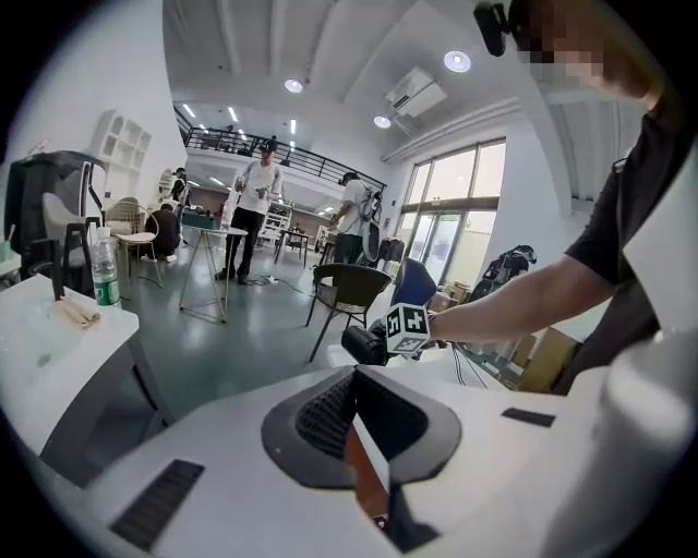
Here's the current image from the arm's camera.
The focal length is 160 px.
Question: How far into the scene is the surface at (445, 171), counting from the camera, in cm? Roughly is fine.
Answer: ~381 centimeters

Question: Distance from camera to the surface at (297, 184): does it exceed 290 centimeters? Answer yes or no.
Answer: yes

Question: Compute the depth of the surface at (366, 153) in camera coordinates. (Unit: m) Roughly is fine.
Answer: ~5.23 meters

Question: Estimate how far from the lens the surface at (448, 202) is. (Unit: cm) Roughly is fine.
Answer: ~356 centimeters

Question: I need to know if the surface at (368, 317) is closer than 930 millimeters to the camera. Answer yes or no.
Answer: no

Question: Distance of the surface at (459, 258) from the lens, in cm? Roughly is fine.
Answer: ~325 centimeters

